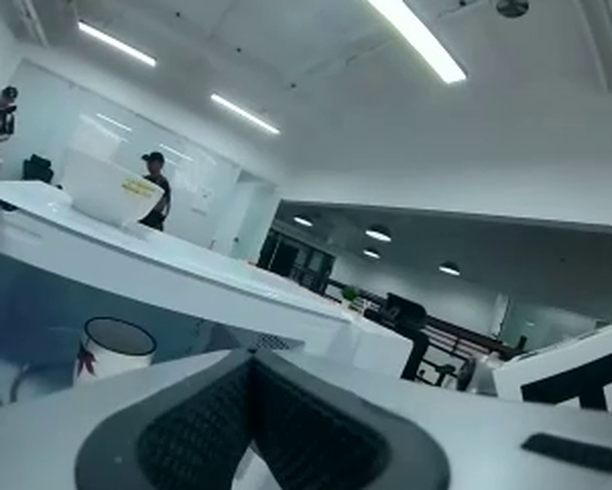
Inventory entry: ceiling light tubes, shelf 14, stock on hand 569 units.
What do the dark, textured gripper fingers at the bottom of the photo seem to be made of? They seem to be made of black rubber or flexible plastic.
Depth order question: does the cup at (114, 348) come after the surface at (381, 76) going away from the camera? no
Has the surface at (94, 74) got more than 6 ft of space between it and the camera? yes
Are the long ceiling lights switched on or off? Switched on
Seen from the camera, which is farther off, the surface at (5, 379) or the surface at (222, 192)? the surface at (222, 192)
How far away does the surface at (306, 102) sit from the point where this was shot? No need to be exact. Around 16 ft.
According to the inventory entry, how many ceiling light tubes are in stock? There are 569 units in stock.
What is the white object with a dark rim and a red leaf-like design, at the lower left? It is a cup or mug.
